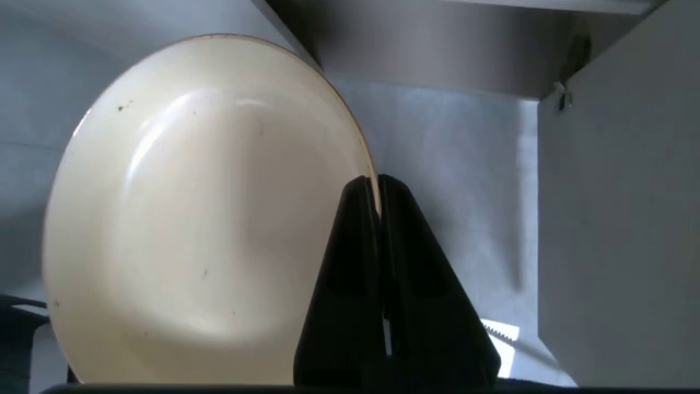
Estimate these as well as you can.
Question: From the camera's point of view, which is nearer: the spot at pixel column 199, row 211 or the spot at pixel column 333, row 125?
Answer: The spot at pixel column 333, row 125

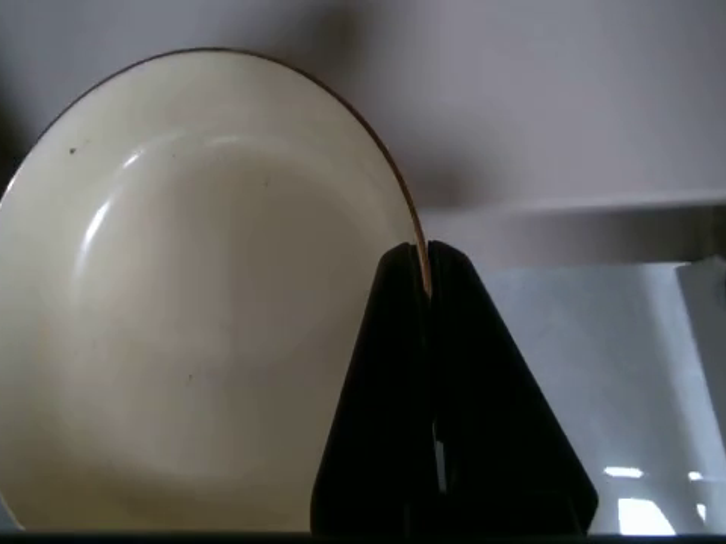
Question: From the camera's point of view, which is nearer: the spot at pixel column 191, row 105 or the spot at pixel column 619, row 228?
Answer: The spot at pixel column 191, row 105

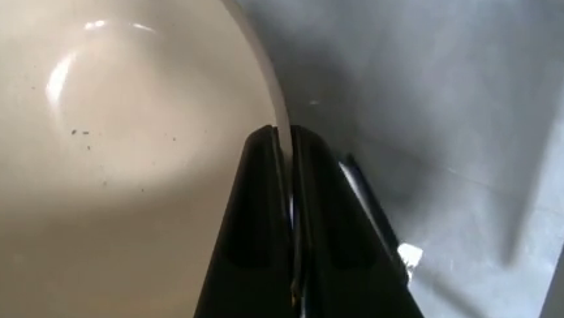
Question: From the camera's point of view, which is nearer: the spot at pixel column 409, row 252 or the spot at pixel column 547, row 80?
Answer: The spot at pixel column 547, row 80

